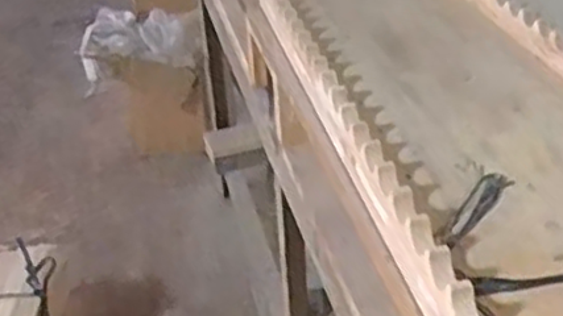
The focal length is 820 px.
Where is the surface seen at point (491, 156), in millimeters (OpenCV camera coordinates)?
(231, -2, 892)

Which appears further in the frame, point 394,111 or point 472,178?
point 394,111

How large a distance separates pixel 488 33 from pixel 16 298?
1.029m

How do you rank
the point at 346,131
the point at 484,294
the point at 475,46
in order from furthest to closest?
the point at 475,46
the point at 346,131
the point at 484,294

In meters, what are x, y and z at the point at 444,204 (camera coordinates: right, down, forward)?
(0.163, 0.047, 0.809)

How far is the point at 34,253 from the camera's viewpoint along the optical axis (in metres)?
1.894

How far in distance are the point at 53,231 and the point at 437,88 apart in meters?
1.838

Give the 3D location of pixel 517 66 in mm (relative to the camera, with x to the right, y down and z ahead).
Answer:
(316, -123, 1086)

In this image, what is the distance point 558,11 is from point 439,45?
0.710 ft

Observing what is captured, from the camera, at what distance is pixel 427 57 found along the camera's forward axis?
1154mm

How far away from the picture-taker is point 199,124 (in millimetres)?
2825

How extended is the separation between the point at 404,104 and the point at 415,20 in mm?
316

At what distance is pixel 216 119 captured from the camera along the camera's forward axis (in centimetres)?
271.4

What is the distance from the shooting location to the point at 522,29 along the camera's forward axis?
118.3 centimetres

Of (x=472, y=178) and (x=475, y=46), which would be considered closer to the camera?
(x=472, y=178)

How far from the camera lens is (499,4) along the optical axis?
4.051ft

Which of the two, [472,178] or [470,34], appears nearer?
[472,178]

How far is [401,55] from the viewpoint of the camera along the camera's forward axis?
1.171 m

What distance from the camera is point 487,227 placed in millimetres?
765

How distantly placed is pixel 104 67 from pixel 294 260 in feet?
4.865

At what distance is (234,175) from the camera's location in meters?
2.572

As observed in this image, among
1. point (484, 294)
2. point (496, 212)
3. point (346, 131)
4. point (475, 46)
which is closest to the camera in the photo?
point (484, 294)

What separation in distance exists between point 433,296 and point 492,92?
441 millimetres
